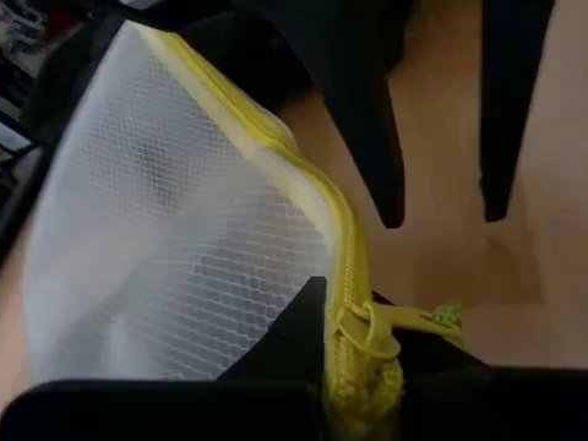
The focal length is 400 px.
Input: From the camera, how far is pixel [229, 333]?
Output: 5.3in
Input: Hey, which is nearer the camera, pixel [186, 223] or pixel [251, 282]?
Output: pixel [251, 282]
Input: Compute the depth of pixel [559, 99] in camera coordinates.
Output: 6.7in
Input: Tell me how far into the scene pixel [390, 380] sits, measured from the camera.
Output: 2.4in
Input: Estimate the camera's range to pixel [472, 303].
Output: 5.9in
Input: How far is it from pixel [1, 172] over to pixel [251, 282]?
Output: 160.7in
